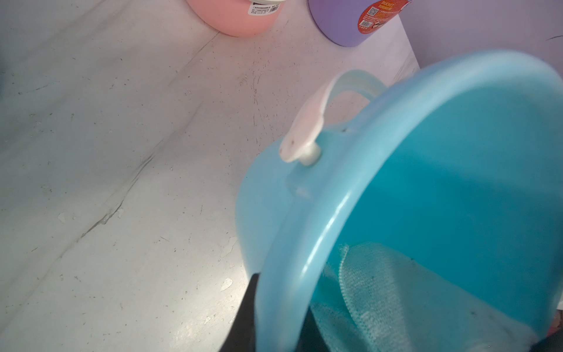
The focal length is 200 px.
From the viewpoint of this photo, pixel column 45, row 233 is 22.2 centimetres away.
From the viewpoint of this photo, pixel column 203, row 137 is 29.9 centimetres away.
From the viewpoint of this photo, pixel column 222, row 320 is 27.5 centimetres away.
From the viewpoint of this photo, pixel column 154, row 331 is 24.6 centimetres away.
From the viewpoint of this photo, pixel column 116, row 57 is 27.1 centimetres away.
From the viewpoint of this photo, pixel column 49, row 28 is 24.8 centimetres away.
